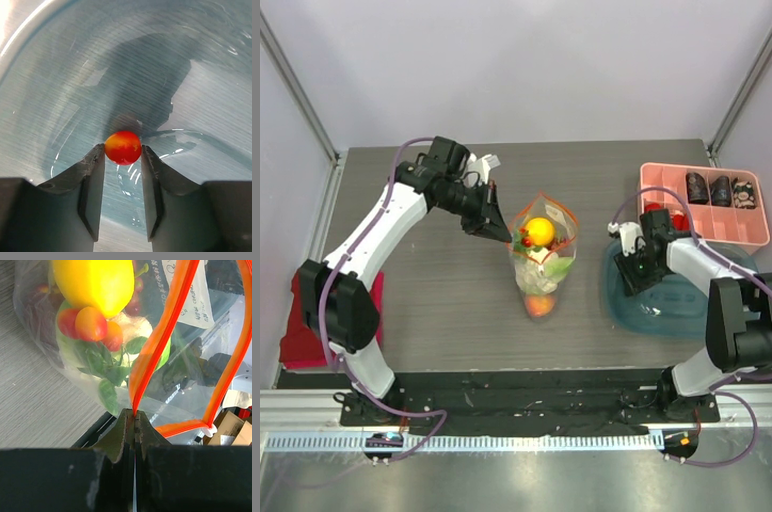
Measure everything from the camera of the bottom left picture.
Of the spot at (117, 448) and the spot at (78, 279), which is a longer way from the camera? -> The spot at (78, 279).
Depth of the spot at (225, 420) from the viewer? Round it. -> ~1.31 metres.
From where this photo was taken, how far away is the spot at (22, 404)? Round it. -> ~0.32 metres.
